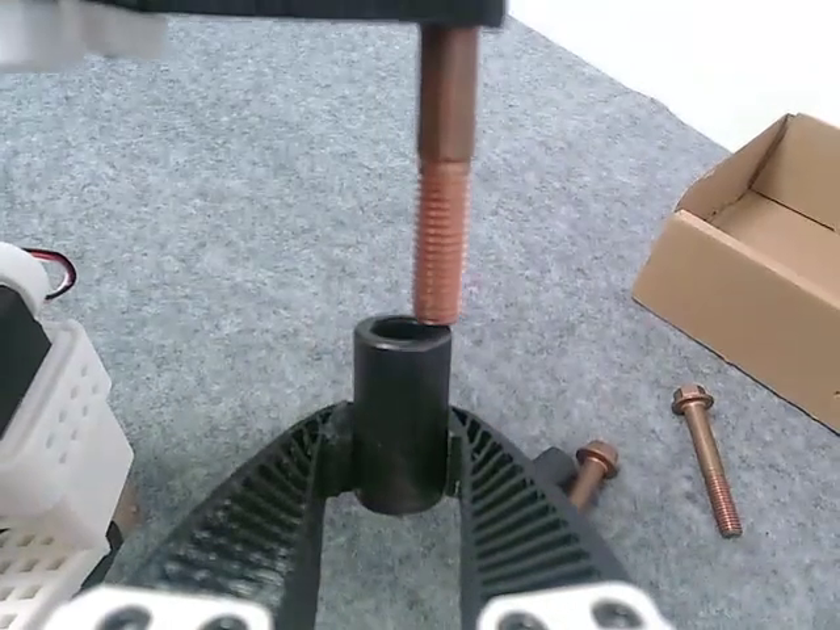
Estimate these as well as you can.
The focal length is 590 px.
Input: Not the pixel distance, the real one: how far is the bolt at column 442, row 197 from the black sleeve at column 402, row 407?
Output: Close to 4 centimeters.
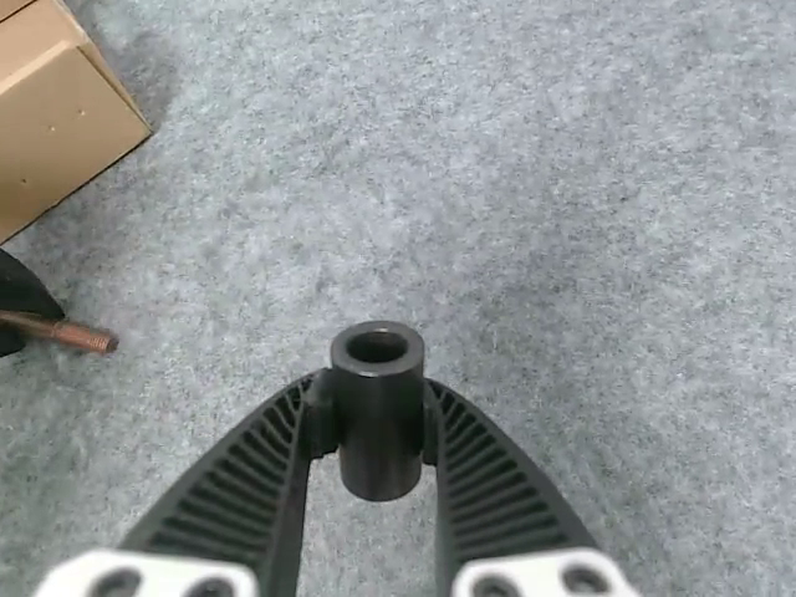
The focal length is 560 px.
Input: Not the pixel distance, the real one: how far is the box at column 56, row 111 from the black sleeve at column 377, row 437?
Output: Close to 26 centimeters.
